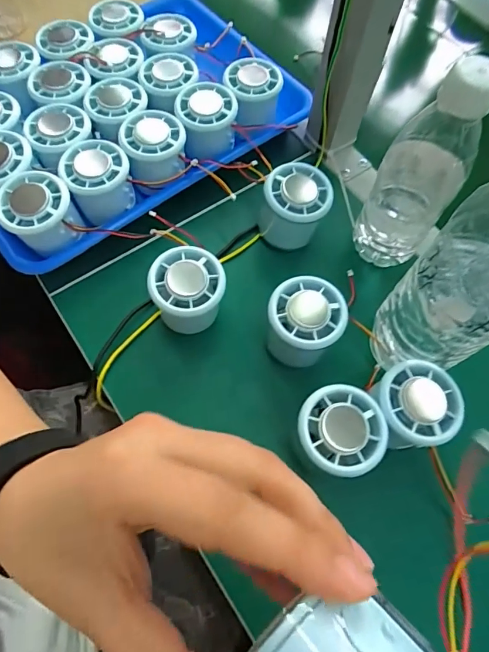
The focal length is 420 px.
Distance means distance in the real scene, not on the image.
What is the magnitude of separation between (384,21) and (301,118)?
4.53 inches

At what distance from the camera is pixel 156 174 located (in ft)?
1.21

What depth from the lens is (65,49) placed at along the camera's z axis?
15.58 inches

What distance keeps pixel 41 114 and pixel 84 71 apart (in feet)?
0.21

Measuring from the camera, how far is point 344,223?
403 mm

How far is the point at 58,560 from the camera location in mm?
146

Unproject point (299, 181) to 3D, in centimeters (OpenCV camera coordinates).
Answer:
(4.6, -12.0, 34.5)

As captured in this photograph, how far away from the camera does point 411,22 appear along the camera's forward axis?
0.85 m

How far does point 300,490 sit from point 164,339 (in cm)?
22.7

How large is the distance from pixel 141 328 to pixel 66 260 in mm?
84

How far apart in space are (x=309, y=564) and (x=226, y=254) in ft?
0.98

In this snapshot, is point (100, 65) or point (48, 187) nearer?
point (48, 187)

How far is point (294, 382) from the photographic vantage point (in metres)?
0.34

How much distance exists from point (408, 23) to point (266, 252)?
797mm

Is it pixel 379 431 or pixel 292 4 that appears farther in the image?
pixel 292 4

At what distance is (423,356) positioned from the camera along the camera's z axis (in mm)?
292

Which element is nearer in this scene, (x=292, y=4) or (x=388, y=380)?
(x=388, y=380)

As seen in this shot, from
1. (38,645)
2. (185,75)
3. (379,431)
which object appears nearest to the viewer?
(379,431)

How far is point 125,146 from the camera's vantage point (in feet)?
1.16

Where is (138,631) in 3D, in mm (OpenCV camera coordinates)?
(-34, 99, 141)

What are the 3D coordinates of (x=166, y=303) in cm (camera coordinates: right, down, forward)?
(-5.7, -1.7, 30.6)

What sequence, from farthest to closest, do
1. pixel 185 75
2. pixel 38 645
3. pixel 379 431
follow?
pixel 185 75 > pixel 38 645 > pixel 379 431

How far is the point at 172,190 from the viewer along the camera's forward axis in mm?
373
